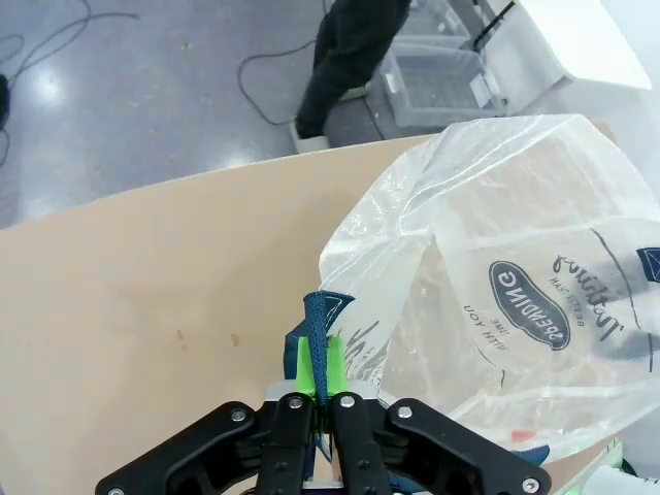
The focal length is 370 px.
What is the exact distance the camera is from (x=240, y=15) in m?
1.471

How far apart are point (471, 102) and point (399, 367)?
1647mm

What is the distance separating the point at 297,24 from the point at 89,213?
155.7cm

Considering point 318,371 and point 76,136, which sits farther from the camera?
point 76,136

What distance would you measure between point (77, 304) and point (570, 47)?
105.4cm

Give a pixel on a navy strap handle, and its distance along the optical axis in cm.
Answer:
[320, 336], 12.7 cm

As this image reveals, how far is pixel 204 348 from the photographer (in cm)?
36.2

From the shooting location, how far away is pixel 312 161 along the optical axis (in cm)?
43.3

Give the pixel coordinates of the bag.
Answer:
[495,289]

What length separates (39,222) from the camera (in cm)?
34.2

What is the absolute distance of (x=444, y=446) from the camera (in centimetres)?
8.4

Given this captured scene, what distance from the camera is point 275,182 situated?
16.43 inches

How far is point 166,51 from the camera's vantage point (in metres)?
1.351

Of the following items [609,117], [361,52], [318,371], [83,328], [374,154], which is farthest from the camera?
[609,117]

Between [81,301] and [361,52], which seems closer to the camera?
[81,301]

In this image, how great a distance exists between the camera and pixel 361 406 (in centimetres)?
10.0

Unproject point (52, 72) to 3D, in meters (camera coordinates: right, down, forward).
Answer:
(-1.259, -0.812, 1.213)

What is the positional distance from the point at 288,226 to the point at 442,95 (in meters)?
1.514

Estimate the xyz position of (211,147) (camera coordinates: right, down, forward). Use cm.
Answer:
(-44.0, -38.7, 130.8)
